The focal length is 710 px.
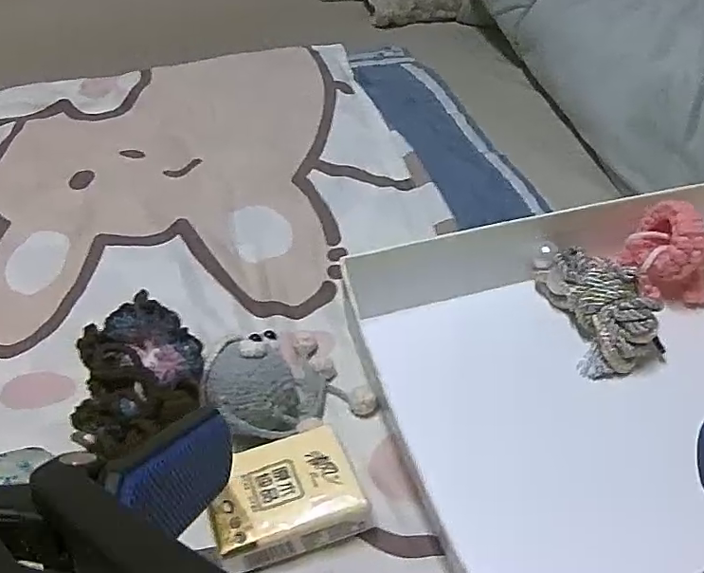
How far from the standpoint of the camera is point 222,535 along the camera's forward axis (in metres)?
0.307

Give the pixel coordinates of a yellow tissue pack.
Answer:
(292, 489)

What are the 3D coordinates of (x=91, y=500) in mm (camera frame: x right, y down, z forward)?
(-36, 28, 87)

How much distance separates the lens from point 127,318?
0.356 m

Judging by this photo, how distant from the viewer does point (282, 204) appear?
514mm

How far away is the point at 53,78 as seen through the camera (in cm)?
68.9

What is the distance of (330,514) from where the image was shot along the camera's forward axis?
0.313 m

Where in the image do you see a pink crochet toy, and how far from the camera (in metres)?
[703,250], 0.402 metres

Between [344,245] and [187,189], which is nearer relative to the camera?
[344,245]

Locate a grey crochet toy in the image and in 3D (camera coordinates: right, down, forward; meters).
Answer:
(261, 378), at (-0.046, 0.047, 0.357)

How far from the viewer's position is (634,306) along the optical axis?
1.248ft

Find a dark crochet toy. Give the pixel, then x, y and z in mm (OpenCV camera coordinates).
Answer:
(135, 375), at (-109, 45, 341)

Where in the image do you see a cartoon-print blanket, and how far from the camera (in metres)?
(41,184), 0.536 metres

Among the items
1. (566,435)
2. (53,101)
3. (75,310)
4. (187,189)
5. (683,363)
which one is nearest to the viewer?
(566,435)

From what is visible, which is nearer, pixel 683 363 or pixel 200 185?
pixel 683 363

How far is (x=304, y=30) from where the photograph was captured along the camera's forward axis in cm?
79.6

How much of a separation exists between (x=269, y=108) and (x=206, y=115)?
57 mm

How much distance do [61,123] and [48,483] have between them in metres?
0.582

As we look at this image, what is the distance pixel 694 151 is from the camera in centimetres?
50.8

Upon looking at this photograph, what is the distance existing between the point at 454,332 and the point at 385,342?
0.139 ft

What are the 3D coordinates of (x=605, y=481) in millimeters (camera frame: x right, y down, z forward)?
(129, 103, 339)

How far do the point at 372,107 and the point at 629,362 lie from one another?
1.065 feet
